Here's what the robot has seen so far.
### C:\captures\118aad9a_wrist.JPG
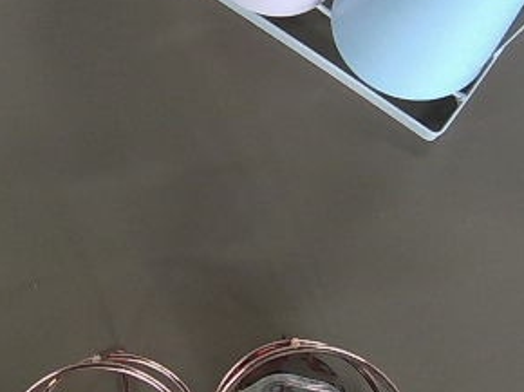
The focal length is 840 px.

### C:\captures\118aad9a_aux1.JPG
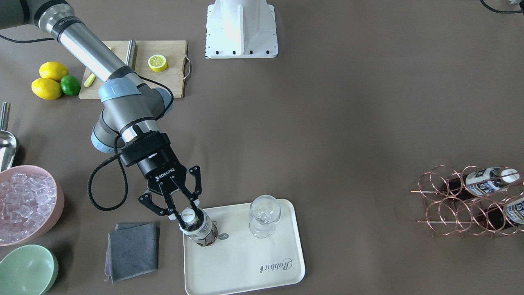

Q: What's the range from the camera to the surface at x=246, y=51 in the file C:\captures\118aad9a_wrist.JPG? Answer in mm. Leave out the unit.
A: 482
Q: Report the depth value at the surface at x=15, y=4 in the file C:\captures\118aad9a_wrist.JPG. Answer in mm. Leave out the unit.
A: 478
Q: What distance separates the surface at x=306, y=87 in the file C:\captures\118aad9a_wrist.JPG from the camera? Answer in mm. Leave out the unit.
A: 480
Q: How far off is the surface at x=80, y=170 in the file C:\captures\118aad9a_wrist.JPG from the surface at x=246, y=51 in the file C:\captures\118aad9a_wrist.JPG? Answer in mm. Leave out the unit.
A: 116
